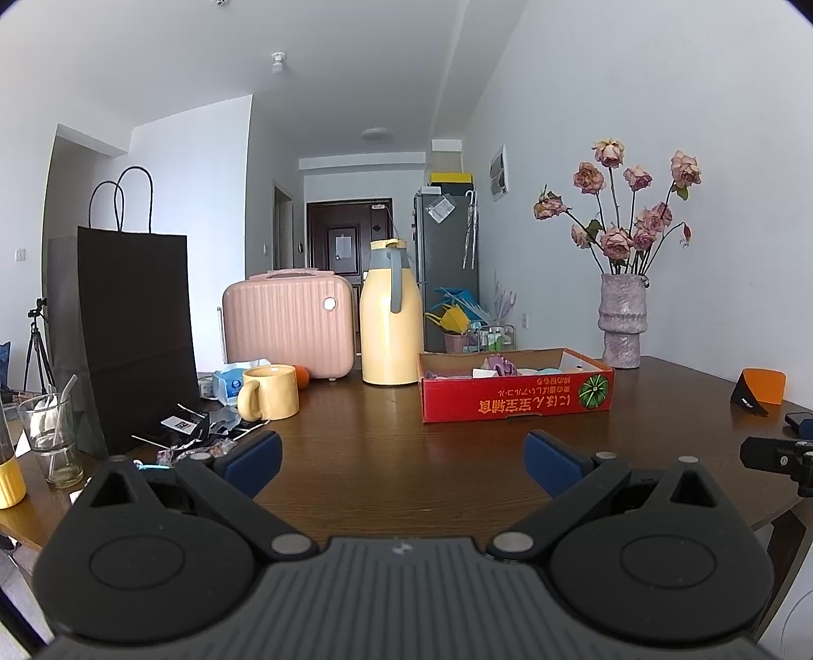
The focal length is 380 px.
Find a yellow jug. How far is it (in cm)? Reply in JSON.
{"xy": [390, 314], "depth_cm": 78.1}
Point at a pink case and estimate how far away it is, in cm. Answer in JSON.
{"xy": [288, 324], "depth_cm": 81.4}
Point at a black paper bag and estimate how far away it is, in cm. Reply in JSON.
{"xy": [135, 329], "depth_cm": 46.9}
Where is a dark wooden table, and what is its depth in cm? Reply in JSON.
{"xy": [386, 457], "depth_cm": 46.5}
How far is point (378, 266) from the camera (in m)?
0.80
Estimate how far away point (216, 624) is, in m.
0.04
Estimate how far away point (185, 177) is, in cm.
268.3
